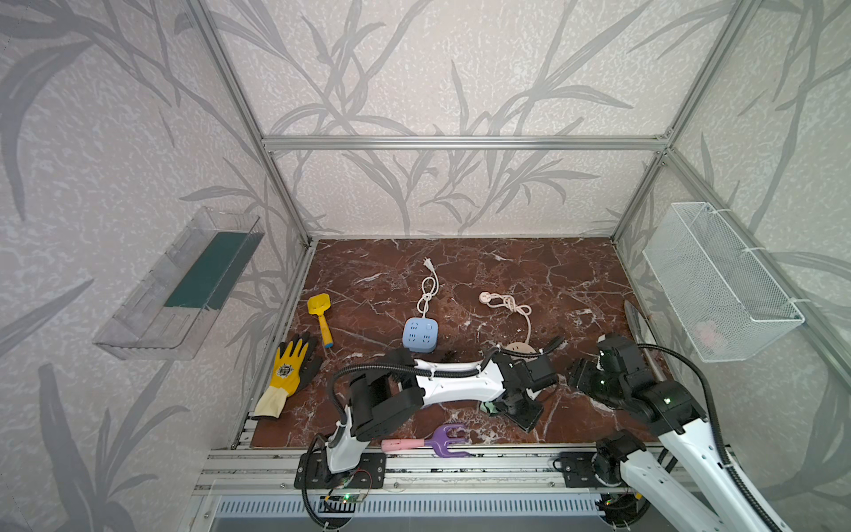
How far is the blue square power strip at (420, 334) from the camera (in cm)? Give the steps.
Real span ≈ 10.8 cm
Opposite edges: (401, 334), (438, 334)
Apparent span = 438 - 401 = 37 px
Focal length ≈ 330 px
Distance = focal length * real span / apparent span = 330 * 10.8 / 37 = 96.3 cm
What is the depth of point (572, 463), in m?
0.759
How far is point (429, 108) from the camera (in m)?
0.912
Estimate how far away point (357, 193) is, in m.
1.132
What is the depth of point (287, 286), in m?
1.153
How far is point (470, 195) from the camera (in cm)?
114.6
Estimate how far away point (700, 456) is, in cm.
46.1
